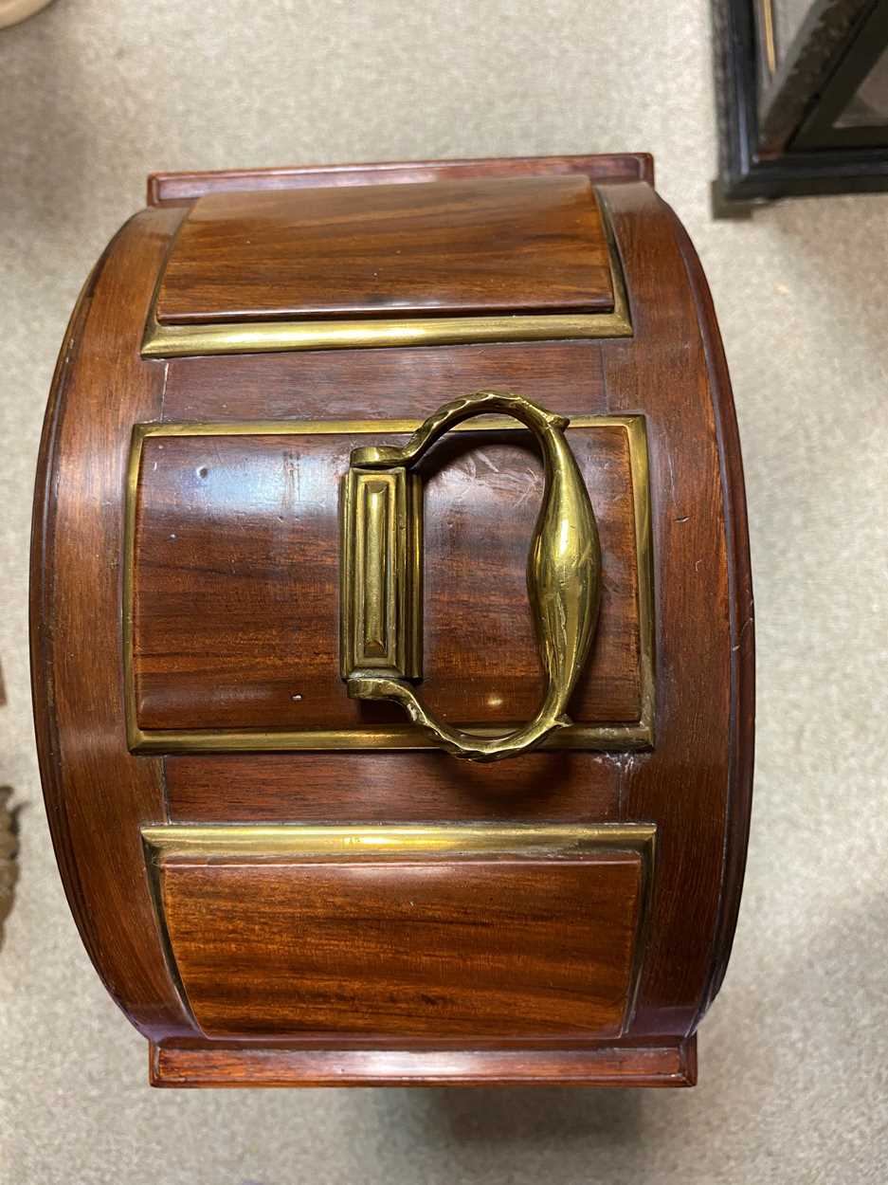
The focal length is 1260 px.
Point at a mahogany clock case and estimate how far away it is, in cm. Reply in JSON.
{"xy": [400, 624], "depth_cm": 35.7}
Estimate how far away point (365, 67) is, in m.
0.570
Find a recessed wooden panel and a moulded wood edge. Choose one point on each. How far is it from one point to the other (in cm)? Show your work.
Recessed wooden panel: pixel (285, 582), depth ≈ 37.0 cm
Moulded wood edge: pixel (424, 1067), depth ≈ 43.1 cm
Offset in the image plane ≈ 17.1 cm
Depth offset = 43.1 - 37.0 = 6.1 cm
Total distance = √(offset in the image plane² + depth offset²) = √(17.1² + 6.1²) = 18.2 cm
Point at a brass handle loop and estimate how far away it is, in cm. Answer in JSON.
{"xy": [546, 576], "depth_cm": 34.8}
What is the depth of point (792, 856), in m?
0.553
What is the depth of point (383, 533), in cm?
35.9
